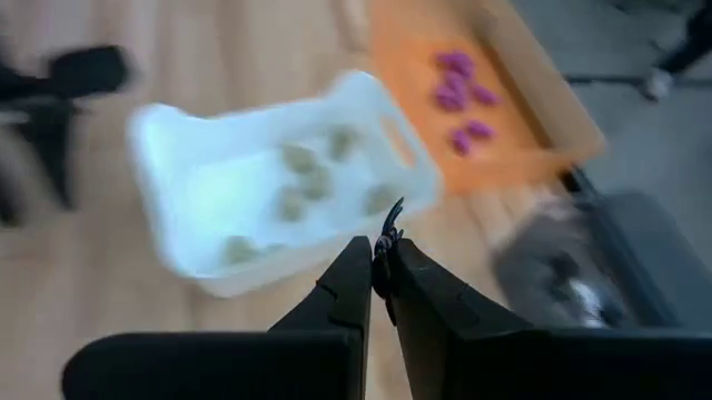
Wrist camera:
Question: How far is pixel <221, 178> from where the picture was taken (cm)? Format: JSON
Answer: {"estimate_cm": 32.2}

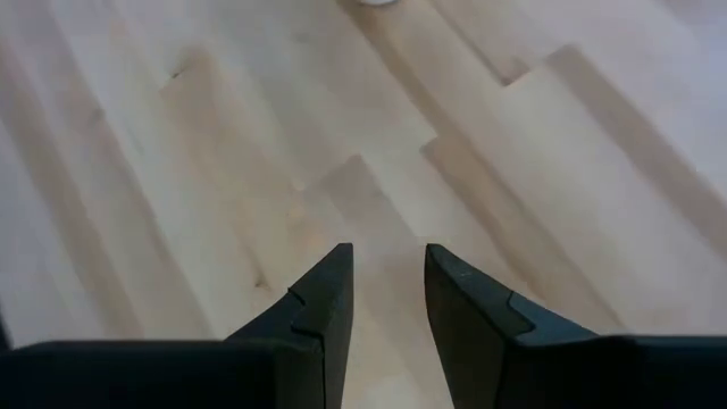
Question: How far is pixel <390, 370> from where the picture was taken (cm)? Format: JSON
Answer: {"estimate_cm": 19.8}

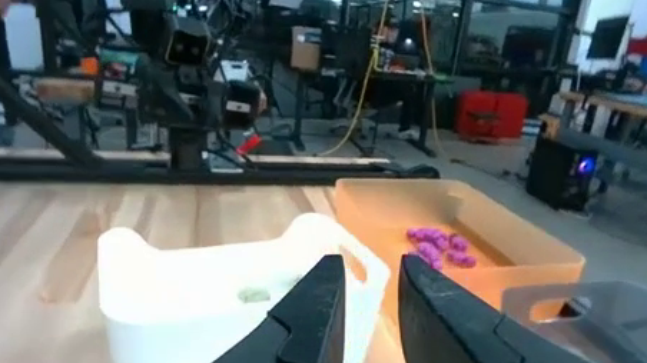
Question: How far is pixel <454, 107> from where the picture was taken (cm)? Format: JSON
Answer: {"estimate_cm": 516.2}

